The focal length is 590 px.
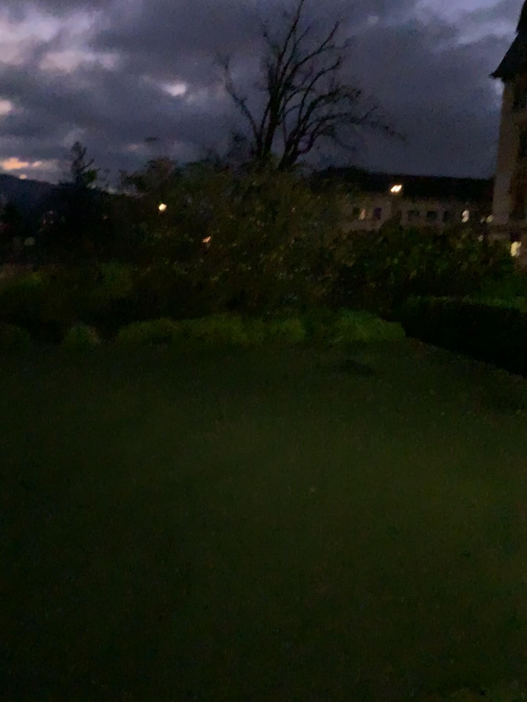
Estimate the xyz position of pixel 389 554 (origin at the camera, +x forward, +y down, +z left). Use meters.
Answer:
(2.80, 1.01, -0.61)

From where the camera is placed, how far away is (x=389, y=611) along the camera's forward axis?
2383 mm

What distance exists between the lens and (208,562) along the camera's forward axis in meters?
2.69

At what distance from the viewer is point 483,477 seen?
3.77 metres

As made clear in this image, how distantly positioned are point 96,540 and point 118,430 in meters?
1.52

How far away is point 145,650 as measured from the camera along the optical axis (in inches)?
84.4

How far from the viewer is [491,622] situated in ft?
7.70

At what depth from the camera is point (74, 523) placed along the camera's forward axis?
3.01 m

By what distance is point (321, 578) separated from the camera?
8.48 ft

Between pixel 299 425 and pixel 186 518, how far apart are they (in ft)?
5.77

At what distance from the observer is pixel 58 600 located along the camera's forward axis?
94.4 inches

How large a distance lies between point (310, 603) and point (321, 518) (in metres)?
0.76

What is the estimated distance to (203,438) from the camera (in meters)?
4.26

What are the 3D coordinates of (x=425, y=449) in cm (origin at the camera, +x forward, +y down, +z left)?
(426, 78, -119)

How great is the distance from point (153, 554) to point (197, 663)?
0.72 metres

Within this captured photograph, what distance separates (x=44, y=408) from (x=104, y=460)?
3.87 ft

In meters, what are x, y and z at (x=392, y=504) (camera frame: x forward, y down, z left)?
(3.34, 0.92, -0.74)
